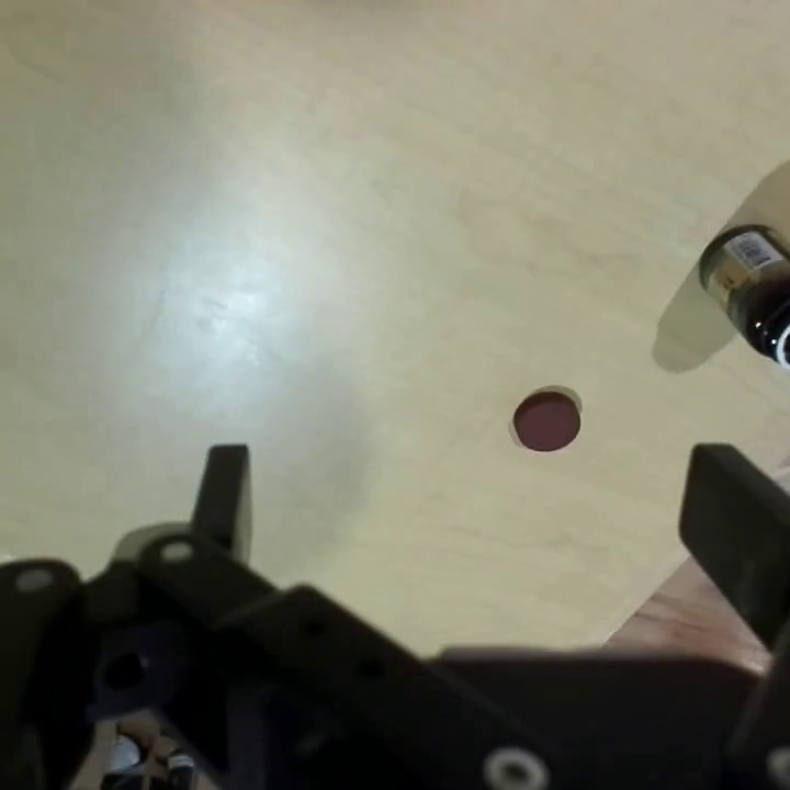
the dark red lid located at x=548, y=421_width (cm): 4.3
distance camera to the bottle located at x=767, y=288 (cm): 39.1
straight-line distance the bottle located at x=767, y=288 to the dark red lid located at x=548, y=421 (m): 0.151
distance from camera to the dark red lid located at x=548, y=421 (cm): 50.3
